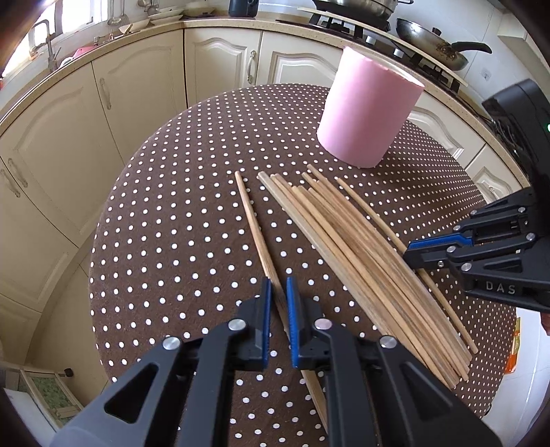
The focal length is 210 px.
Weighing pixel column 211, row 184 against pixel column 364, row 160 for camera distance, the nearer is pixel column 211, row 184.
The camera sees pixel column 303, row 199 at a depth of 17 centimetres.
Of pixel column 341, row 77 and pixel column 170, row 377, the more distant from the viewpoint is pixel column 341, row 77.
